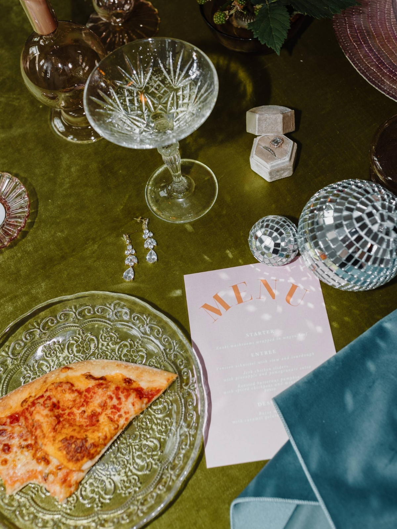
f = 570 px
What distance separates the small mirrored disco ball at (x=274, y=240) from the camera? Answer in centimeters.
48.1 cm

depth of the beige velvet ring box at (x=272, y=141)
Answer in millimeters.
515 mm

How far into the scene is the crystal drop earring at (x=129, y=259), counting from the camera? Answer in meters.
0.523 m

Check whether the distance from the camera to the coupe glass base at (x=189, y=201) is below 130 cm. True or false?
true

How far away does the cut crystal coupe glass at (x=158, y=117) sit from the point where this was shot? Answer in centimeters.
49.5 cm

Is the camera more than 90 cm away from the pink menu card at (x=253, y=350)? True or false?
false

